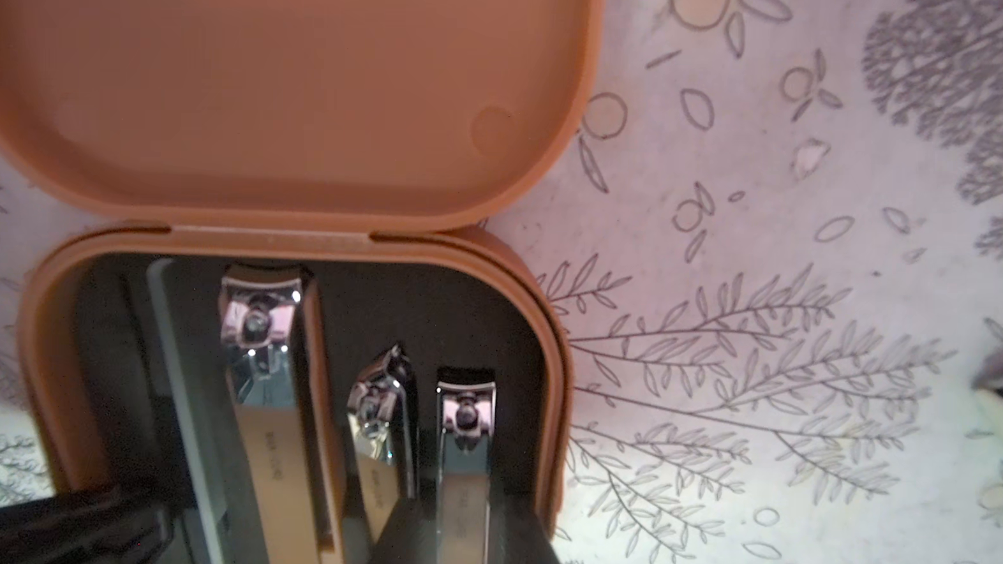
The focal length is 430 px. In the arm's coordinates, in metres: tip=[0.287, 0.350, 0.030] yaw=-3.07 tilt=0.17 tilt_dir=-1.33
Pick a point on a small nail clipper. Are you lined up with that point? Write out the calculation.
Small nail clipper: pixel (466, 429)
Spot straight below the gripper: (463, 518)
Offset right in the picture ~ 0.000 m
Offset up in the picture ~ 0.023 m
Picture right, in the arm's axes = (cos(yaw), sin(yaw)) = (cos(-3.07), sin(-3.07)) = (-0.997, -0.072)
Picture up, in the arm's axes = (-sin(yaw), cos(yaw)) = (0.072, -0.997)
Move = offset right * picture right + offset up * picture up = 0.000 * (-0.997, -0.072) + 0.023 * (0.072, -0.997) = (0.002, -0.023) m
Target = tip + move = (0.287, 0.350) + (0.002, -0.023) = (0.289, 0.327) m
Distance to move = sqrt(0.002**2 + (-0.023)**2) = 0.023 m
Lined up (within 0.02 m)? 0.023 >= 0.02, so no
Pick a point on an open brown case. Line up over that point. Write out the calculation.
Open brown case: pixel (553, 371)
Spot straight below the gripper: (463, 518)
Offset right in the picture ~ 0.016 m
Offset up in the picture ~ 0.039 m
Picture right, in the arm's axes = (cos(yaw), sin(yaw)) = (cos(-3.07), sin(-3.07)) = (-0.997, -0.072)
Picture up, in the arm's axes = (-sin(yaw), cos(yaw)) = (0.072, -0.997)
Move = offset right * picture right + offset up * picture up = 0.016 * (-0.997, -0.072) + 0.039 * (0.072, -0.997) = (-0.013, -0.040) m
Target = tip + move = (0.287, 0.350) + (-0.013, -0.040) = (0.274, 0.310) m
Distance to move = sqrt((-0.013)**2 + (-0.040)**2) = 0.042 m
Lined up already (within 0.02 m)? 0.042 >= 0.02, so no
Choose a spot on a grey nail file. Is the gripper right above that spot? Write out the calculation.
Grey nail file: pixel (185, 384)
Spot straight below the gripper: (463, 518)
Offset right in the picture ~ -0.060 m
Offset up in the picture ~ 0.029 m
Picture right, in the arm's axes = (cos(yaw), sin(yaw)) = (cos(-3.07), sin(-3.07)) = (-0.997, -0.072)
Picture up, in the arm's axes = (-sin(yaw), cos(yaw)) = (0.072, -0.997)
Move = offset right * picture right + offset up * picture up = -0.060 * (-0.997, -0.072) + 0.029 * (0.072, -0.997) = (0.062, -0.025) m
Target = tip + move = (0.287, 0.350) + (0.062, -0.025) = (0.349, 0.325) m
Distance to move = sqrt(0.062**2 + (-0.025)**2) = 0.067 m
Lined up (within 0.02 m)? 0.067 >= 0.02, so no
